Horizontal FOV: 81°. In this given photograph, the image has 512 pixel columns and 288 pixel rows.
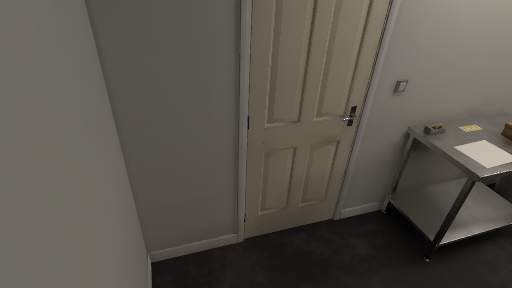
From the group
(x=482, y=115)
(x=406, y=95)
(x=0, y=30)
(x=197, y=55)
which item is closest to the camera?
(x=0, y=30)

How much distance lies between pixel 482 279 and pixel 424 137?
111.3cm

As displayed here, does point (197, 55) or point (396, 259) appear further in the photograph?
point (396, 259)

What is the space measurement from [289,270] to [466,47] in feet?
6.32

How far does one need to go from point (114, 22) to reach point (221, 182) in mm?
1093

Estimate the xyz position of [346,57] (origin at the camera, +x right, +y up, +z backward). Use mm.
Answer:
(525, 502, -1743)

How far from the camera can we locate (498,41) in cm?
203.7

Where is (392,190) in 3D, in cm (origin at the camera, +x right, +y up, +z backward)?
(113.2, -38.6, -249.2)

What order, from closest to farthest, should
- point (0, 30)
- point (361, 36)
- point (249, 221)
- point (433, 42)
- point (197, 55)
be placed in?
point (0, 30)
point (197, 55)
point (361, 36)
point (433, 42)
point (249, 221)

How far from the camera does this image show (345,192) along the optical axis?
2.40 metres

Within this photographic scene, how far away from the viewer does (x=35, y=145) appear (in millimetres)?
579

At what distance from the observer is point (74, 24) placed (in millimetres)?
1000

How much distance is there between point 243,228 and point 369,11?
1654 mm

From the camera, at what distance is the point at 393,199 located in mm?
2517

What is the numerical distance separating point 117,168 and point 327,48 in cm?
126.7

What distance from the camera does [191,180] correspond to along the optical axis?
1.88 m

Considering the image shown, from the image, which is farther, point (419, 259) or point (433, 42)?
point (419, 259)

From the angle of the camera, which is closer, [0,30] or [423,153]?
[0,30]

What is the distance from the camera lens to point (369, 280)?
6.915 feet

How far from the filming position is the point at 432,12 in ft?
5.74

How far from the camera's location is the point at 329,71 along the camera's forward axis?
5.772 feet

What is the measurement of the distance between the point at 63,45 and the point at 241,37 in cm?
82.1

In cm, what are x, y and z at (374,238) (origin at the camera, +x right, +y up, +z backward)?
(95.4, -76.1, -241.8)
